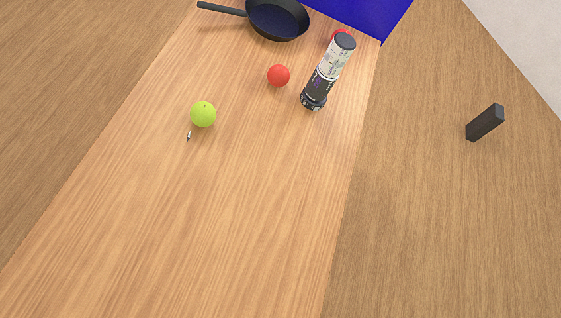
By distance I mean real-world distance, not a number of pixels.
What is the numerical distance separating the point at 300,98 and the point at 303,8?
0.396 m

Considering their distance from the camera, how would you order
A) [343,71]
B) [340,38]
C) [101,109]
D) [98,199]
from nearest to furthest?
[98,199] < [340,38] < [343,71] < [101,109]

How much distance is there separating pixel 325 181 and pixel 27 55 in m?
1.577

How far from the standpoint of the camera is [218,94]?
1151 mm

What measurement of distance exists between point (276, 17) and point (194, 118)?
58.4 cm

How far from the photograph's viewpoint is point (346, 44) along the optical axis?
3.357ft

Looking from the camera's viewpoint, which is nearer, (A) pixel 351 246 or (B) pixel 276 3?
(B) pixel 276 3

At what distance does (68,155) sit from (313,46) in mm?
1118

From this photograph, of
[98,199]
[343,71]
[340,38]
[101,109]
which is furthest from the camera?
[101,109]

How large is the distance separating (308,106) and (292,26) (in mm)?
366

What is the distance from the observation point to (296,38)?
1.374 metres

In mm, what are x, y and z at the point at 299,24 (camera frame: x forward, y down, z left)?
(1405, -495, -70)

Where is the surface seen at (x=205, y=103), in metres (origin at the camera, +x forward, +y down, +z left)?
(1.041, -0.151, 0.206)

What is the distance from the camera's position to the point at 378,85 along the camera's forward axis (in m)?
2.405

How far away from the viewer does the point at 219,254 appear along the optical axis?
0.920 m

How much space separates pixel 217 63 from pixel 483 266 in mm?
1706

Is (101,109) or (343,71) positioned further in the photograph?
(101,109)

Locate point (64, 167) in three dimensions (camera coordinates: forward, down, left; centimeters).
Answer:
(158.3, 3.7, 90.0)

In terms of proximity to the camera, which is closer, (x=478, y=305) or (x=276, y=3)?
(x=276, y=3)

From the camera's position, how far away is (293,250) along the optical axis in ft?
3.223

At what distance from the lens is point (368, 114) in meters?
2.255

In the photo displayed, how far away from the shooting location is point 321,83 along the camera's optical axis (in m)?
1.131

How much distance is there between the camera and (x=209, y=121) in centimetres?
104.2
